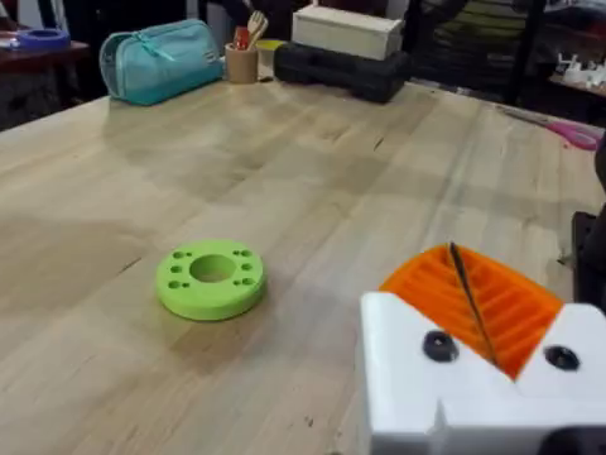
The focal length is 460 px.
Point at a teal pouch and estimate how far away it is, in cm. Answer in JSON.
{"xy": [159, 61], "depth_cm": 72.2}
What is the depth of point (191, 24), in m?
0.813
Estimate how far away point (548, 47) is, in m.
1.926
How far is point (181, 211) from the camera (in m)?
0.492
